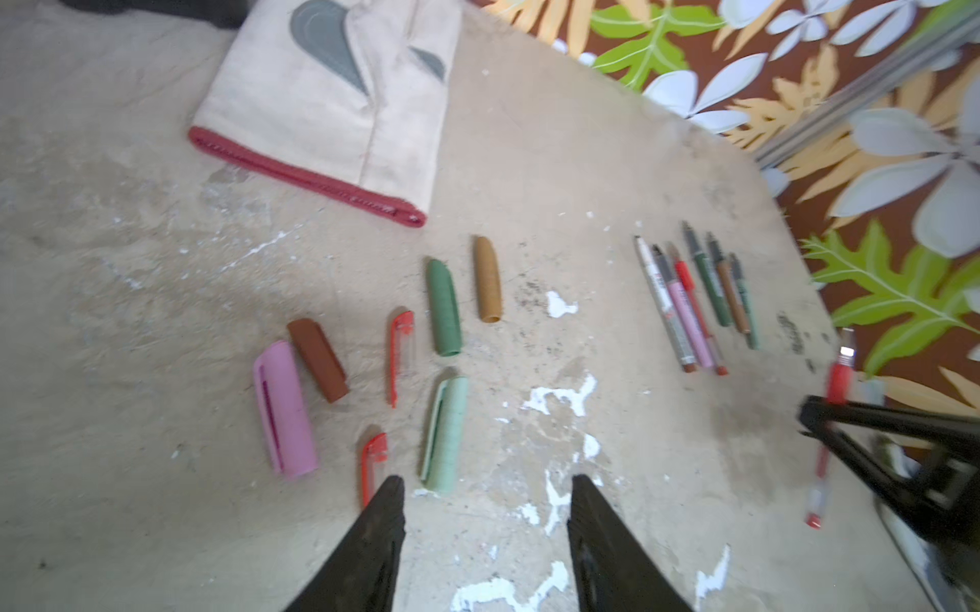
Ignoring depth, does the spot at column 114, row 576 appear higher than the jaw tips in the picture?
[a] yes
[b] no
b
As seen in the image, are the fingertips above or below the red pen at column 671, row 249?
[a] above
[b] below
b
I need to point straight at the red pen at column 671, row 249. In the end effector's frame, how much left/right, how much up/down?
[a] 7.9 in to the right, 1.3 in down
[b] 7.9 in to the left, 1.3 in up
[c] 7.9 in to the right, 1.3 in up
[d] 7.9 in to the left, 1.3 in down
a
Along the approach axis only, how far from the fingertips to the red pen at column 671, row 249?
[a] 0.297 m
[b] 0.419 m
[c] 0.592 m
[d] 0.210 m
a
